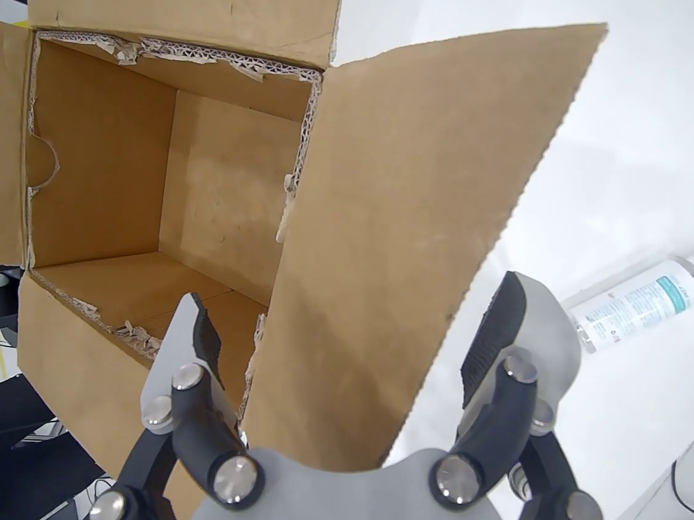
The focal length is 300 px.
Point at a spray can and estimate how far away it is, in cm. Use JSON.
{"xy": [672, 287], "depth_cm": 20.6}
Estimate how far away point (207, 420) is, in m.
0.07
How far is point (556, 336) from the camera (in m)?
0.08
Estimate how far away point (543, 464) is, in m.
0.07
